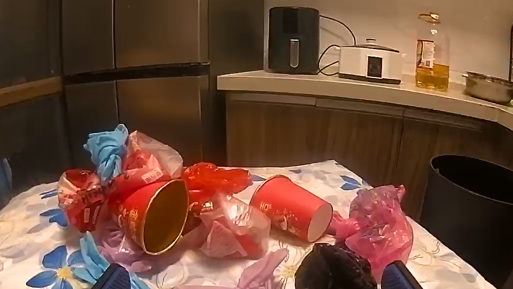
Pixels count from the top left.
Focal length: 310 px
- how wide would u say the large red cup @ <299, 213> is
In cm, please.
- 5.7 centimeters
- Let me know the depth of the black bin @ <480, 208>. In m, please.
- 0.340 meters
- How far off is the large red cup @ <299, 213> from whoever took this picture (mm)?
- 351 millimeters
